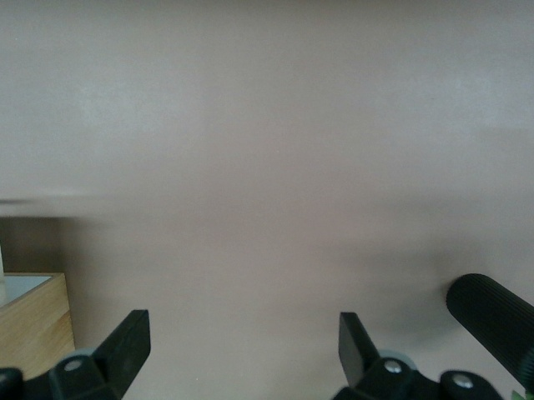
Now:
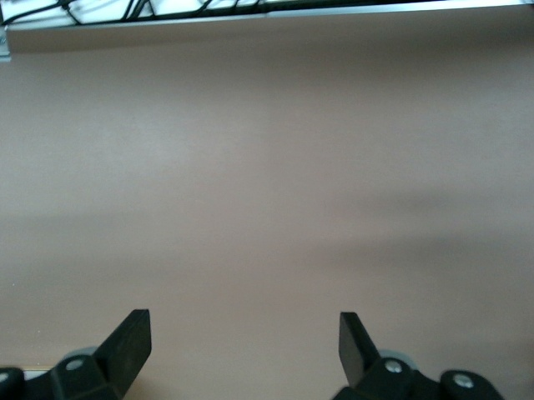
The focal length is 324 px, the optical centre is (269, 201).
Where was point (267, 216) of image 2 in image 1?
[196, 131]
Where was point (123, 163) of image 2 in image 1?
[58, 76]
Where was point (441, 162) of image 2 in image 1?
[359, 82]
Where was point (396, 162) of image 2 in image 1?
[317, 81]
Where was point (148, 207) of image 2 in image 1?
[84, 120]
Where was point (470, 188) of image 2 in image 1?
[384, 109]
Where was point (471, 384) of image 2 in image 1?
on the gripper
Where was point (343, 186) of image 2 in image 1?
[267, 103]
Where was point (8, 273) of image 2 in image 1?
out of view
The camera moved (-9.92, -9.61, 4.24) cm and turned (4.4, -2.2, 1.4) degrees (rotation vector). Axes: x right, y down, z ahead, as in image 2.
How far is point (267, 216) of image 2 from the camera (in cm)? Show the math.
Match in image 1: (196, 131)
Lens distortion: small
Without the rotation = (196, 131) rotated by (-4.4, 2.2, -1.4) degrees = (208, 159)
Disparity in x = 208 - 267 = -59 px
Pixels from centre = 208 - 269 = -61 px
Depth = (focal length * move right - pixels from centre * move ahead) / disparity = (324 * (-9.92) - (-61) * 4.24) / (-59) = (-3214.08 - (-258.64)) / (-59) = -2955.44 / (-59) = 50.1 cm
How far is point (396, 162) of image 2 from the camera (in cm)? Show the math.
Match in image 1: (317, 81)
Lens distortion: small
Without the rotation = (317, 81) rotated by (-4.4, 2.2, -1.4) degrees = (326, 107)
Disparity in x = 326 - 396 = -70 px
Pixels from centre = 326 - 269 = 57 px
Depth = (focal length * move right - pixels from centre * move ahead) / disparity = (324 * (-9.92) - 57 * 4.24) / (-70) = (-3214.08 - 241.68) / (-70) = -3455.76 / (-70) = 49.4 cm
